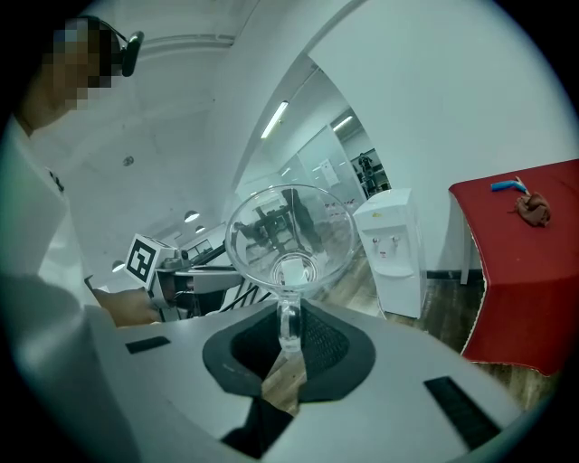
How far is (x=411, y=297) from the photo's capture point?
0.623 meters

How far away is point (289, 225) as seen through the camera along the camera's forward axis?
0.126 meters

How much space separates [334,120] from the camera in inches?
92.29

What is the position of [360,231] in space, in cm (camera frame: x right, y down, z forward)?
(39.9, -0.9, 73.1)

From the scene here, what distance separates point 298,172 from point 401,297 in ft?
12.588

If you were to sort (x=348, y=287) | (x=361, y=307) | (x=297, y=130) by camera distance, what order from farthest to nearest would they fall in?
1. (x=297, y=130)
2. (x=348, y=287)
3. (x=361, y=307)

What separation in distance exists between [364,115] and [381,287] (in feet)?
3.910

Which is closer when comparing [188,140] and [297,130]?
[188,140]

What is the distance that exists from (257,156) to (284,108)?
1941mm

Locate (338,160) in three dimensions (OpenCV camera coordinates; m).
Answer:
(1.094, -1.645, 2.806)

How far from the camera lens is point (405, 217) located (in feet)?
1.629

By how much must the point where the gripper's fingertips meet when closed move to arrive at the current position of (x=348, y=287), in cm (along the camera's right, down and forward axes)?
(61.7, 52.2, 121.1)

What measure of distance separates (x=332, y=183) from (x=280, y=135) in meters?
1.964

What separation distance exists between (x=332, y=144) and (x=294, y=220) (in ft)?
11.168

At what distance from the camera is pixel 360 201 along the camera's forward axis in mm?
2866

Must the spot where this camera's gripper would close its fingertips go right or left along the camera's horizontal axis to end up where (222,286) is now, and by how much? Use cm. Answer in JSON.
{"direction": "left", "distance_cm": 9.4}

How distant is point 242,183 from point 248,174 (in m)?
0.334

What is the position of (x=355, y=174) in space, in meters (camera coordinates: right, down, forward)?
(1.427, -1.301, 2.731)

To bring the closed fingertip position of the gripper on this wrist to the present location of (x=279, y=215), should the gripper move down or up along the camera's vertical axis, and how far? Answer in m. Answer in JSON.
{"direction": "up", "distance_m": 0.069}

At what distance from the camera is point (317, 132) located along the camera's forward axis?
2715 mm

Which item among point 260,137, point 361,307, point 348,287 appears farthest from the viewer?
point 260,137

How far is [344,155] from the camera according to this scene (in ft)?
8.721

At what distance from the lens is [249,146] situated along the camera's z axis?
1814 mm

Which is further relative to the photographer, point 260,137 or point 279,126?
point 279,126

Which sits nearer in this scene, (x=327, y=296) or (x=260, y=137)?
(x=327, y=296)

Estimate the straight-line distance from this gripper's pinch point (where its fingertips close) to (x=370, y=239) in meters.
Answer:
0.760

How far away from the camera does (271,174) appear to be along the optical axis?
4.314 m
